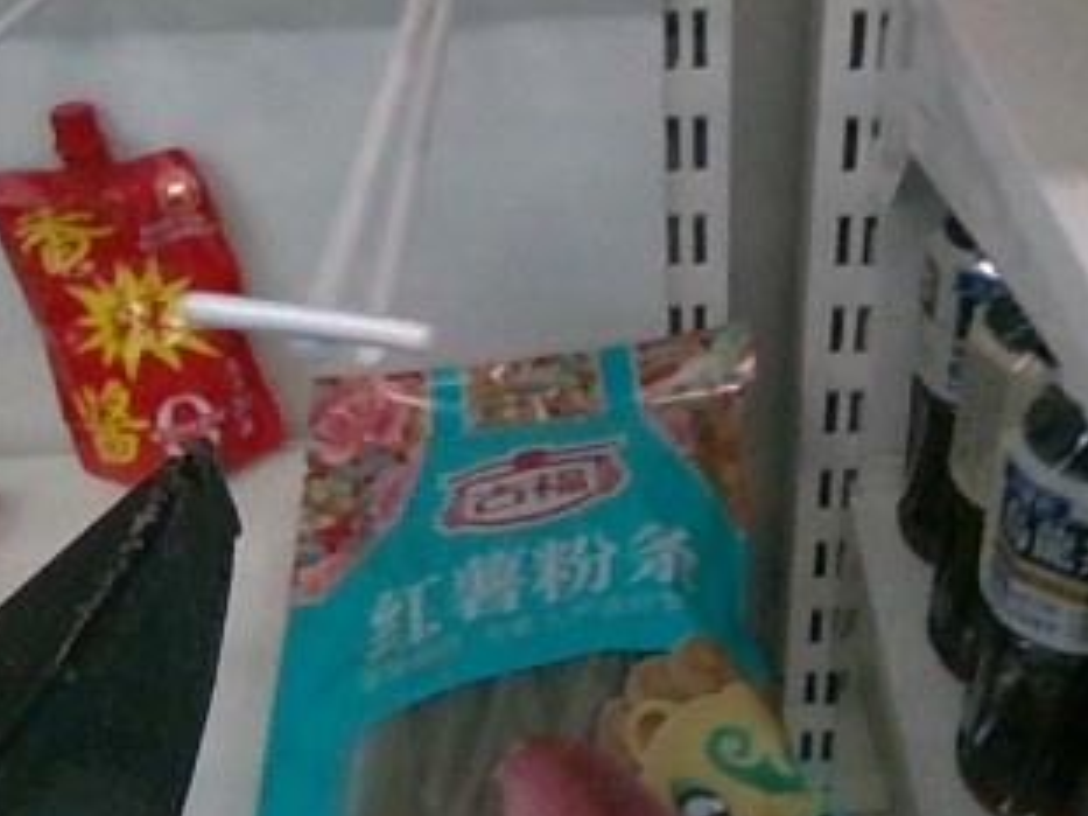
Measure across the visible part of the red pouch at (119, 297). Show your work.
Physical size ≈ 8.8 cm
Opposite edges: (39, 327), (232, 255)
Size in the image = √((232 − 39)² + (327 − 255)²) = 206 px
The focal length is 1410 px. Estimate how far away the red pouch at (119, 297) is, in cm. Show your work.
Distance = focal length × physical size / size in the image = 1410 × 8.8 / 206 = 60.2 cm
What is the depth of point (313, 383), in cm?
63.9
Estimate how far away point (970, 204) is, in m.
0.453
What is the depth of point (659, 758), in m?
0.451
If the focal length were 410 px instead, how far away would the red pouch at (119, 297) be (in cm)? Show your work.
Distance = focal length × physical size / size in the image = 410 × 8.8 / 206 = 17.5 cm
